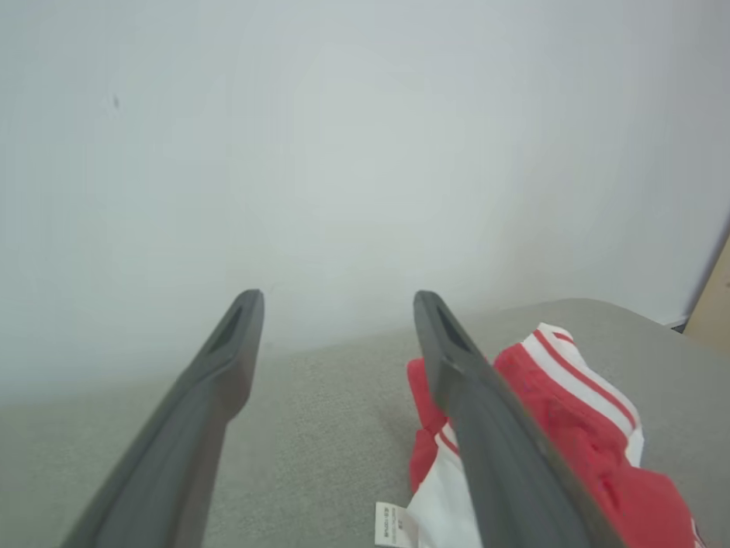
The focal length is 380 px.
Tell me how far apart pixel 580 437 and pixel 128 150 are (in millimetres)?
468

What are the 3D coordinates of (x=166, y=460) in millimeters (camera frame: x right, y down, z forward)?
(-33, 31, 57)

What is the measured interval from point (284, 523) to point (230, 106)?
42.0 centimetres

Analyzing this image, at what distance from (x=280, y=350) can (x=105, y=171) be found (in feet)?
1.096

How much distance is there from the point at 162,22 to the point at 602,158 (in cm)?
76.5

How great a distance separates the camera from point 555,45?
0.614 meters

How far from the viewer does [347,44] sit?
46.6 centimetres

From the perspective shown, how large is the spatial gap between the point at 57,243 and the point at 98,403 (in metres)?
0.210

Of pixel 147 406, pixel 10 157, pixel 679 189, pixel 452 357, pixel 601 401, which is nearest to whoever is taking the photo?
pixel 452 357

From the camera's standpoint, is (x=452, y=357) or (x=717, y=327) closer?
(x=452, y=357)

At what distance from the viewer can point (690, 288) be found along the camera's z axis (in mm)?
1120

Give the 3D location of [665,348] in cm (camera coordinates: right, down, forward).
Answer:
(38.9, 9.6, 50.8)

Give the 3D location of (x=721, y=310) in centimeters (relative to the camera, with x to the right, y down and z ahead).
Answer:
(99.3, 10.1, 109.9)

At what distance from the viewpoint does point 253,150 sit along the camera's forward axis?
1.486 feet

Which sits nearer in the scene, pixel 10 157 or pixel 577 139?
pixel 10 157

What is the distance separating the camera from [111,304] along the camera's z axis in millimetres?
429

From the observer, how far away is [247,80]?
1.394 ft

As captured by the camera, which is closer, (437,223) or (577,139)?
(437,223)

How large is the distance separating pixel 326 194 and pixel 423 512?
404 millimetres

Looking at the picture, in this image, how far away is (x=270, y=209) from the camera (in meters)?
0.487

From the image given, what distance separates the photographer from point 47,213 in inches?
14.48

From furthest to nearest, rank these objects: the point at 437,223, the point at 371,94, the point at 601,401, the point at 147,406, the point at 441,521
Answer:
the point at 437,223 > the point at 371,94 > the point at 147,406 > the point at 441,521 > the point at 601,401

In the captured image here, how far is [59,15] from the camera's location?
1.061 ft
